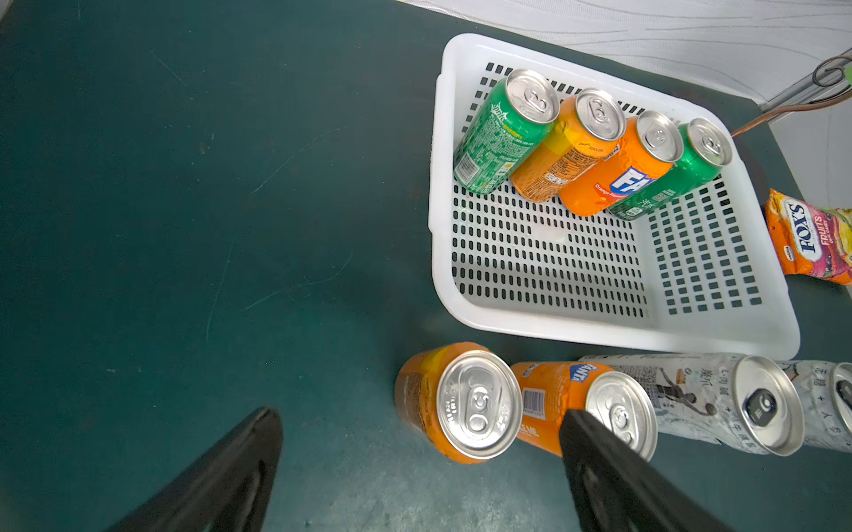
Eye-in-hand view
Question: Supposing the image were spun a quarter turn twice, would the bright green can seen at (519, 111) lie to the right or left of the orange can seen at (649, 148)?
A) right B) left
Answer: A

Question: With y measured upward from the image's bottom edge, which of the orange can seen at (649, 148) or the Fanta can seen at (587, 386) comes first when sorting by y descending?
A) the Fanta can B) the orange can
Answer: B

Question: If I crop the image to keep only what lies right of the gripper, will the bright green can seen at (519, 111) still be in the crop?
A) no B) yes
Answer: B

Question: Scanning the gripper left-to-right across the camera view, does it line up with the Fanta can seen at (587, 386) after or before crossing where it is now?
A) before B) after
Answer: B

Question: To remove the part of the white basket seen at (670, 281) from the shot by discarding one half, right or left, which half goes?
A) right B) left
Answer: A

